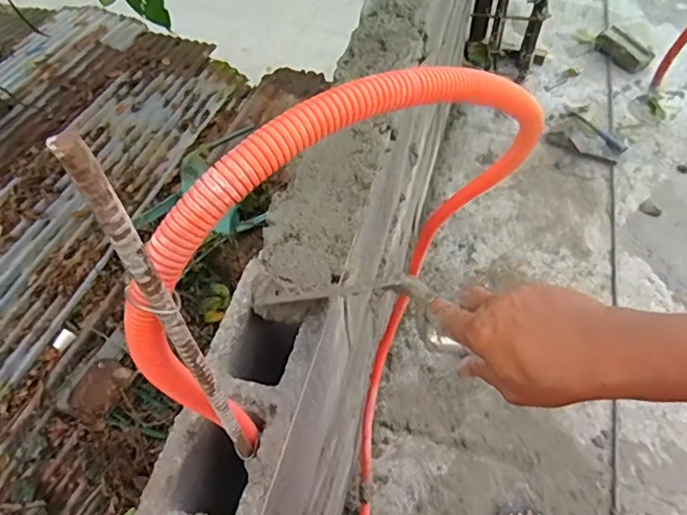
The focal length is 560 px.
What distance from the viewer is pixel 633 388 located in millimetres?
333

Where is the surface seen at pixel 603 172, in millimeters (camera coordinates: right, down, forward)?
(872, -284, 1877)

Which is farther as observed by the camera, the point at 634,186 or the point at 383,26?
the point at 634,186

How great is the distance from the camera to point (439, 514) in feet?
4.225

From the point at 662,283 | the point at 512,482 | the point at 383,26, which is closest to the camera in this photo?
the point at 383,26

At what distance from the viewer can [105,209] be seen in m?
0.198

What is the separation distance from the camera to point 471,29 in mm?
2096

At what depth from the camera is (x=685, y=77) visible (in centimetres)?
216.8

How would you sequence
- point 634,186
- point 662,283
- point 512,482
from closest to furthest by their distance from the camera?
point 512,482, point 662,283, point 634,186

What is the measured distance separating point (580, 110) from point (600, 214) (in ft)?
1.622

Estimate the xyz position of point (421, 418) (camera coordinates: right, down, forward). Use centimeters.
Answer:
(19.3, 40.2, 139.8)

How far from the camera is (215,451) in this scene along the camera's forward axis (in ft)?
1.580

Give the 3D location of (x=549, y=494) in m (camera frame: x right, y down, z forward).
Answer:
(0.484, 0.557, 1.315)

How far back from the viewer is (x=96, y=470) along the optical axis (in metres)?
2.466

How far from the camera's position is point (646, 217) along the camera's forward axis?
5.820ft

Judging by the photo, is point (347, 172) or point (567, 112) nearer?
point (347, 172)

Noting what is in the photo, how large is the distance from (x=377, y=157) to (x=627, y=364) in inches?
14.63

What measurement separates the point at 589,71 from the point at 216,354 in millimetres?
2204

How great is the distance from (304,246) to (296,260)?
0.061 feet

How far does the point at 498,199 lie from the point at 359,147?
128.4 cm

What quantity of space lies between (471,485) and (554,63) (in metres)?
1.684

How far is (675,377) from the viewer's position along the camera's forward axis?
1.052 feet

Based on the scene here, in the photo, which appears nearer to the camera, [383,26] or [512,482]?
[383,26]
